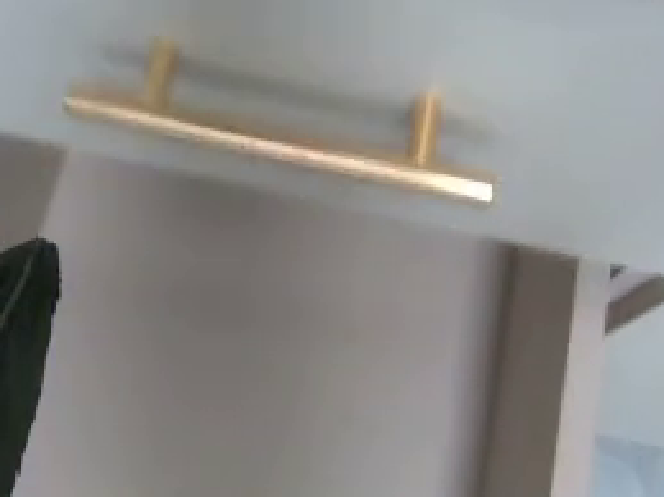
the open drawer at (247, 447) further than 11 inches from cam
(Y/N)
Y
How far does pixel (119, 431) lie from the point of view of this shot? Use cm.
52.3 centimeters
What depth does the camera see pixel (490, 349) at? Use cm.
54.7 centimeters
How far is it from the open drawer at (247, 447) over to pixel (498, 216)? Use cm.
24.7 centimeters
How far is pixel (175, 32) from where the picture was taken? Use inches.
10.5 inches
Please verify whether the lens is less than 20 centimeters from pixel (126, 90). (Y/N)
N
